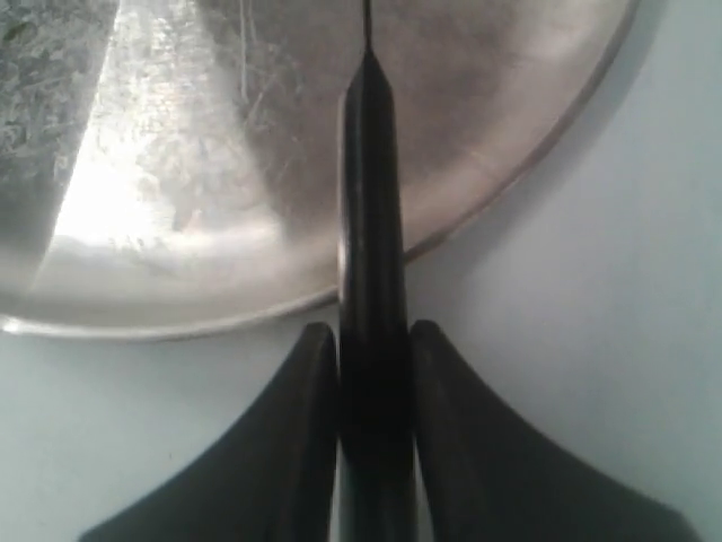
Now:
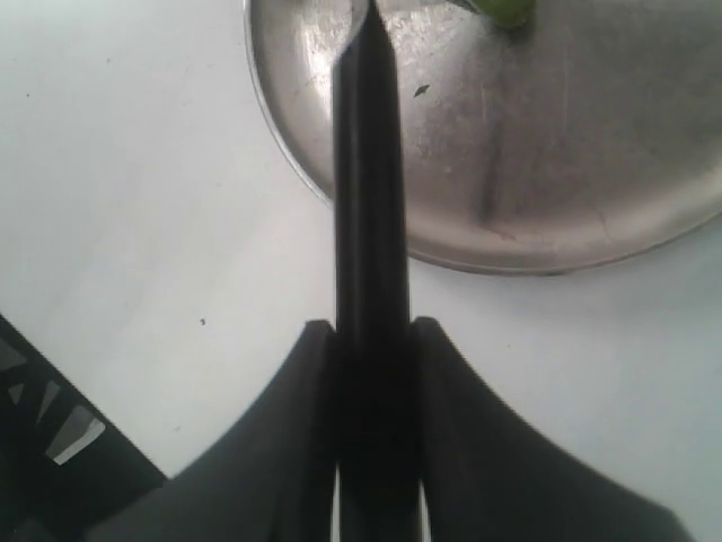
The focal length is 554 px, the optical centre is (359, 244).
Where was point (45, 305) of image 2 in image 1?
out of view
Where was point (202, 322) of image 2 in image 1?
out of view
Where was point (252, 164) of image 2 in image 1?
out of view
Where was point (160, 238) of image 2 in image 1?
out of view
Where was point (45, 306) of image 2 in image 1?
out of view
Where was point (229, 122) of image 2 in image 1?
out of view
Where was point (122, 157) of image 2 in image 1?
out of view
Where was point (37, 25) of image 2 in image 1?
out of view
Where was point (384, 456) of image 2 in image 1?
moved
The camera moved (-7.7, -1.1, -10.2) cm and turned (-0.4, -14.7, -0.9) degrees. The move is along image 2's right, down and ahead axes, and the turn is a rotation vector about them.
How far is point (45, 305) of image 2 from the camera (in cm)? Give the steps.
Same point in image 1: out of view, so can't triangulate
Estimated depth ≈ 32.1 cm
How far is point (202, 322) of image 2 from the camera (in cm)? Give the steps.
Same point in image 1: out of view, so can't triangulate
Estimated depth ≈ 29.3 cm
